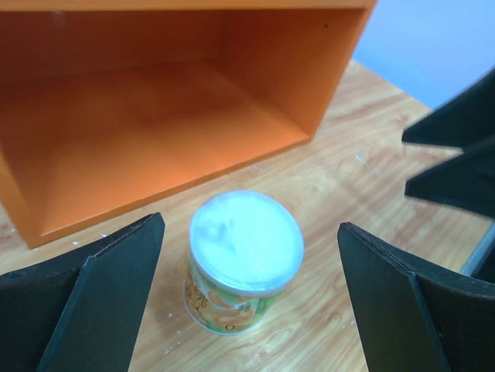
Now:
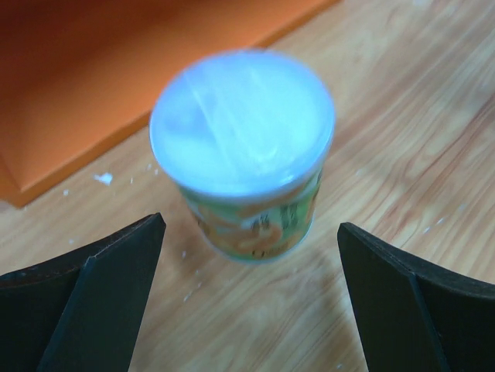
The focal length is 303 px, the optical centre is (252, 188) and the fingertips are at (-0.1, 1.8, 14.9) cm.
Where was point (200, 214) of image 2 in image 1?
[207, 294]
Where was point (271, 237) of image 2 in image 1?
[245, 317]
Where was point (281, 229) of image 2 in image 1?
[254, 313]
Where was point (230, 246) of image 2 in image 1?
[212, 318]
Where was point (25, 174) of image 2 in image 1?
[46, 222]
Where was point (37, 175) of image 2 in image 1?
[57, 226]
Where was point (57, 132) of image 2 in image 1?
[78, 192]
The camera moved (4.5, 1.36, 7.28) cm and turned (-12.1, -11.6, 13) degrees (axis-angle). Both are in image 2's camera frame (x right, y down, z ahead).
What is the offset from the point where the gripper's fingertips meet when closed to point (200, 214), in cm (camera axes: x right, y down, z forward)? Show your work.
In image 1: (207, 294)
Lens distortion: small
Without the rotation = (207, 294) rotated by (12.1, 11.6, -13) degrees = (286, 226)
Shift in x = 286 − 200 = 86 px
Pixels from centre = 286 − 252 = 34 px
Depth = (focal length × move right − pixels from centre × move ahead) / shift = (303 × 4.5 − 34 × 7.28) / 86 = (1363.5 − 247.52) / 86 = 1115.98 / 86 = 13.0 cm
Right of the camera = (x − centre x) × depth / focal length = (200 − 252) × 13.0 / 303 = -2.2 cm
Down from the camera = (y − centre y) × depth / focal length = (214 − 188) × 13.0 / 303 = 1.1 cm
From the fingertips = (right, down, depth) − fingertips = (-2.2, 1.1, 13.0) − (-0.1, 1.8, 14.9) = (-2.1, -0.7, -1.9) cm
Between the fingers? no
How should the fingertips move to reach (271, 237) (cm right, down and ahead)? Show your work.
In image 1: (245, 317)
Lens distortion: small
Without the rotation = (245, 317) rotated by (12.1, 11.6, -13) degrees = (326, 241)
Shift in x = 326 − 271 = 55 px
Pixels from centre = 326 − 252 = 74 px
Depth = (focal length × move right − pixels from centre × move ahead) / shift = (303 × 4.5 − 74 × 7.28) / 55 = (1363.5 − 538.72) / 55 = 824.78 / 55 = 15.0 cm
Right of the camera = (x − centre x) × depth / focal length = (271 − 252) × 15.0 / 303 = 0.9 cm
Down from the camera = (y − centre y) × depth / focal length = (237 − 188) × 15.0 / 303 = 2.4 cm
From the fingertips = (right, down, depth) − fingertips = (0.9, 2.4, 15.0) − (-0.1, 1.8, 14.9) = (1.0, 0.6, 0.1) cm
Between the fingers? yes
